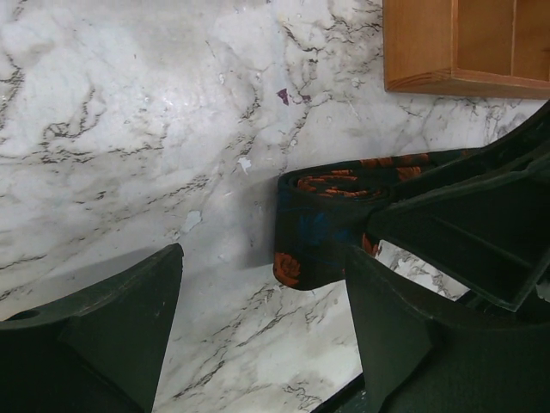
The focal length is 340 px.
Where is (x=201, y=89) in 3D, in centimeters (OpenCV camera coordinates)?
(-3.7, -5.8, 16.2)

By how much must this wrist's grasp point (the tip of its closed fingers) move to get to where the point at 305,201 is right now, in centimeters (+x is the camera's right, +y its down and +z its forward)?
(2.0, -2.3, 1.8)

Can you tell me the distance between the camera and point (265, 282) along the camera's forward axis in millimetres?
197

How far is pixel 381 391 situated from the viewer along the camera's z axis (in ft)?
0.317

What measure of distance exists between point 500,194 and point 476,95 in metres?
0.202

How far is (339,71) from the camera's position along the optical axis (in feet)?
0.700

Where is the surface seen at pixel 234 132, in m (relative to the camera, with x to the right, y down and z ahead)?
(-0.023, -0.040, 0.174)

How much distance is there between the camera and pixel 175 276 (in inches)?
5.45

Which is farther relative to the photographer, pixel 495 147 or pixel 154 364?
pixel 495 147

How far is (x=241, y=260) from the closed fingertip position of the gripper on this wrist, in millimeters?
39

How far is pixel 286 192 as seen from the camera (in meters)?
0.176

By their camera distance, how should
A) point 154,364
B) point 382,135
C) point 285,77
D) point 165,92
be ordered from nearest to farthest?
point 154,364
point 165,92
point 285,77
point 382,135

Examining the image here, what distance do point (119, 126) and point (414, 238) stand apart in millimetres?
155

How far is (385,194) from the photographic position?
207mm

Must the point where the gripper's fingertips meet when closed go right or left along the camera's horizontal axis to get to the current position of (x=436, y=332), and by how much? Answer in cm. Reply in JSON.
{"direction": "right", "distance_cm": 3.7}

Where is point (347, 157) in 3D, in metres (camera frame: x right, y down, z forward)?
(0.047, -0.035, 0.225)

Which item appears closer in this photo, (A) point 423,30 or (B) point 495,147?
(B) point 495,147

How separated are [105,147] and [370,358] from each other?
0.130 metres

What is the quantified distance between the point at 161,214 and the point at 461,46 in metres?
0.269

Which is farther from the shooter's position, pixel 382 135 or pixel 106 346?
pixel 382 135

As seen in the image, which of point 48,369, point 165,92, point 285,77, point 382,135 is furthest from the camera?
point 382,135

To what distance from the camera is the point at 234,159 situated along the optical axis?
6.93 inches

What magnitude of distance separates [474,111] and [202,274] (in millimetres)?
302

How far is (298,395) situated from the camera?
0.729 feet

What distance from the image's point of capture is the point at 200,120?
0.163 m

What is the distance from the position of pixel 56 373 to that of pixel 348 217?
5.43 inches

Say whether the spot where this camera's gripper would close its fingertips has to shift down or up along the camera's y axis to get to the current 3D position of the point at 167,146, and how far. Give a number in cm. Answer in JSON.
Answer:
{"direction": "up", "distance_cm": 4.8}
